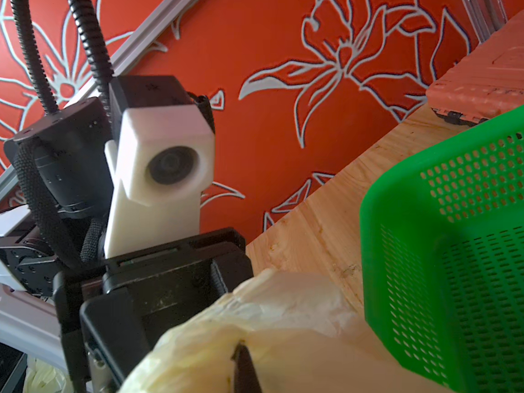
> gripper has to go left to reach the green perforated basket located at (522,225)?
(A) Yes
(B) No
B
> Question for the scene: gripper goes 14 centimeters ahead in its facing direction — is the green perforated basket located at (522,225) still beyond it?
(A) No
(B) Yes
B
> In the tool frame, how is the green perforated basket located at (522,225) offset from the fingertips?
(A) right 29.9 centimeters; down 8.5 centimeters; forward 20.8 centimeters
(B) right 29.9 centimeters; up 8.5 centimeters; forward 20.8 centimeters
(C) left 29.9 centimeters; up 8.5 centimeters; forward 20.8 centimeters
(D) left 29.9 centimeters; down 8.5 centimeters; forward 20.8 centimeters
A
